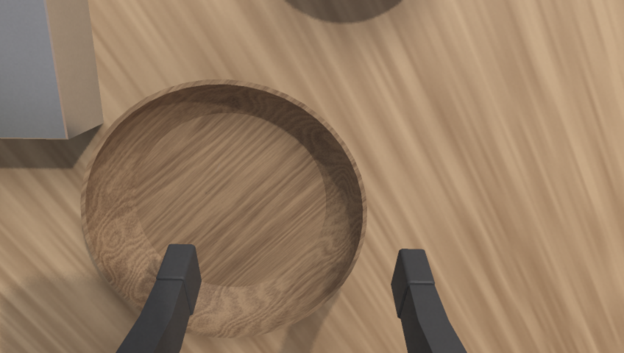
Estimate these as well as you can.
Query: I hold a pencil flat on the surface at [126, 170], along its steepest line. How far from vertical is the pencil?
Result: 52°
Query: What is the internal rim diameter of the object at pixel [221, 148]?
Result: 112 mm
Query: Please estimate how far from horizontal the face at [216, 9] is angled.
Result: 0°
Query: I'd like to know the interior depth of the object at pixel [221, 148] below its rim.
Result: 18 mm
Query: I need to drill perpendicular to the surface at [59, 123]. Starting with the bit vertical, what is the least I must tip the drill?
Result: 1°
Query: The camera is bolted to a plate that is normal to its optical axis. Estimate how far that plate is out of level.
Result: 19°
